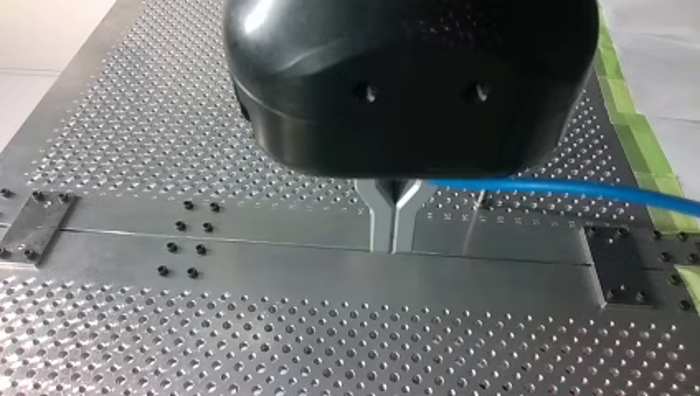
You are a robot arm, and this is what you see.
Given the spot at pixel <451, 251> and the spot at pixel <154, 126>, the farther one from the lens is the spot at pixel <154, 126>.
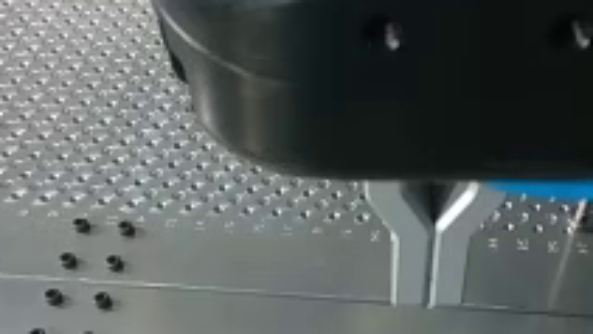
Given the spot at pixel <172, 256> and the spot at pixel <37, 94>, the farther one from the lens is the spot at pixel <37, 94>.
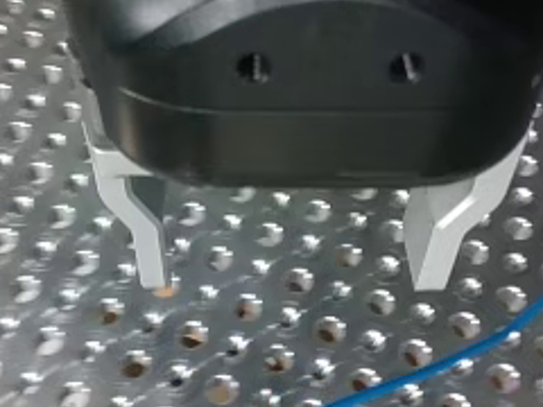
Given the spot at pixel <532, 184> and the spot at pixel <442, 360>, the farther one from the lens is the spot at pixel <532, 184>.
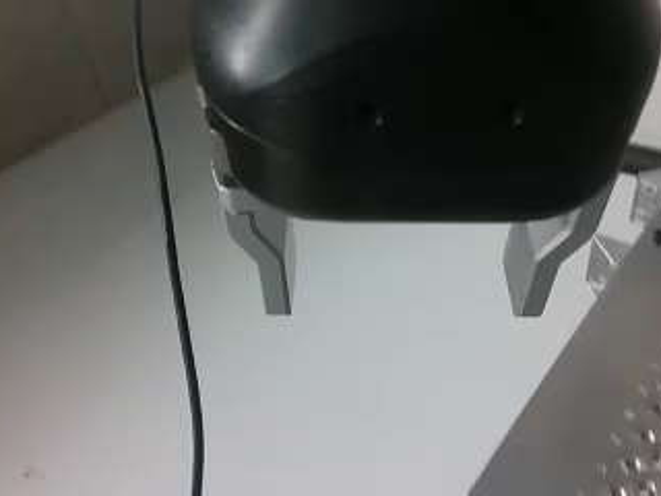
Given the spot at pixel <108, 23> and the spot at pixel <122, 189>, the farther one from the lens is the spot at pixel <108, 23>.
